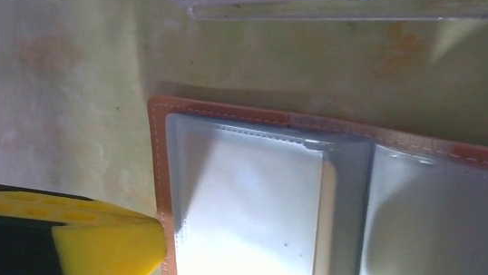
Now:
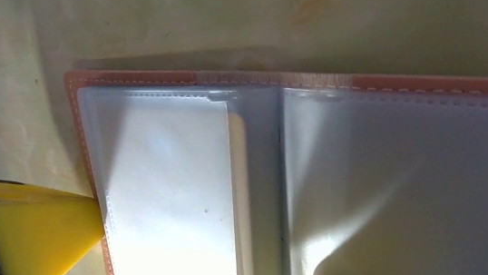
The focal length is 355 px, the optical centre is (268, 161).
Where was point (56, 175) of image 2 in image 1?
[128, 194]
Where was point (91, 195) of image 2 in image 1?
[157, 216]
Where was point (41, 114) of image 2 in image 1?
[119, 138]
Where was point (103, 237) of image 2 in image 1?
[170, 255]
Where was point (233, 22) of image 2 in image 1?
[316, 71]
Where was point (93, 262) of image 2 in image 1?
out of view
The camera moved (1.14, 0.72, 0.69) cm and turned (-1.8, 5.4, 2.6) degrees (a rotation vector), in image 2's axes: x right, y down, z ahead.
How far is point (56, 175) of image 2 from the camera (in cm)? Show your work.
Same point in image 1: (128, 194)
Lens distortion: small
Corrected for the turn = (128, 194) rotated by (1.8, -5.4, -2.6) degrees = (90, 191)
Shift in x = 90 - 56 = 34 px
Pixels from centre = 90 - 268 = -178 px
Depth = (focal length · move right - pixels from centre · move ahead) / shift = (355 · 1.14 - (-178) · 0.69) / 34 = (404.7 - (-122.82)) / 34 = 527.52 / 34 = 15.5 cm
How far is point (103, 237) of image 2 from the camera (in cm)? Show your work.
Same point in image 1: (170, 255)
Lens distortion: small
Corrected for the turn = (170, 255) rotated by (1.8, -5.4, -2.6) degrees = (138, 251)
Shift in x = 138 - 103 = 35 px
Pixels from centre = 138 - 268 = -130 px
Depth = (focal length · move right - pixels from centre · move ahead) / shift = (355 · 1.14 - (-130) · 0.69) / 35 = (404.7 - (-89.7)) / 35 = 494.4 / 35 = 14.1 cm
